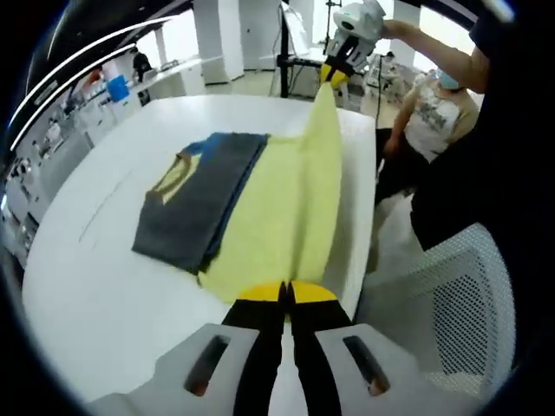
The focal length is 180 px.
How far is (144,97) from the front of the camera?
223.9 centimetres

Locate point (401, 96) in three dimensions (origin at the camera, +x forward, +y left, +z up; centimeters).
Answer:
(261.7, -230.2, 212.0)

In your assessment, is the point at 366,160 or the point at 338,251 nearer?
the point at 338,251

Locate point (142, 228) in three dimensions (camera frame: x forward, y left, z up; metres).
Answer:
(0.252, 0.252, -0.043)

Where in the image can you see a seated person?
(438, 113)

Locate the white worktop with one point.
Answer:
(104,295)

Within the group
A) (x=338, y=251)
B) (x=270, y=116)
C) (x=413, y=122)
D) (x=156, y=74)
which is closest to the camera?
(x=338, y=251)

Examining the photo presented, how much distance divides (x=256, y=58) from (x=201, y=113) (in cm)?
466.0

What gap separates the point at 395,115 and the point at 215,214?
3.14 meters

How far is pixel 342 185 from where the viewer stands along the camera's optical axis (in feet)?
1.06

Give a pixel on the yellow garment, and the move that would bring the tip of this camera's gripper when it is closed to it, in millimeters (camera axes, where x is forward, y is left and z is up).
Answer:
(286, 208), offset (161, -5, 44)

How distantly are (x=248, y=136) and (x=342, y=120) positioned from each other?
0.919 feet

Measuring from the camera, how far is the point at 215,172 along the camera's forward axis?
0.33 m

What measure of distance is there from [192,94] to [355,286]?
11.125 ft

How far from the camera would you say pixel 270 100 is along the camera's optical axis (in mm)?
574

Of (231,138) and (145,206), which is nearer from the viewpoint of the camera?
(145,206)

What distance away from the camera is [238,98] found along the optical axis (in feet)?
1.97

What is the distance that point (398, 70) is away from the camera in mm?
2374

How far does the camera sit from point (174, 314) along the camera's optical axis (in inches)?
7.07

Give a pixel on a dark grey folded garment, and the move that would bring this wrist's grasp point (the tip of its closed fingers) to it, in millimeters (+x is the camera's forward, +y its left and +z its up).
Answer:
(195, 204), offset (162, 149, 51)

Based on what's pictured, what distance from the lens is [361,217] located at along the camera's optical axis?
27.9 centimetres
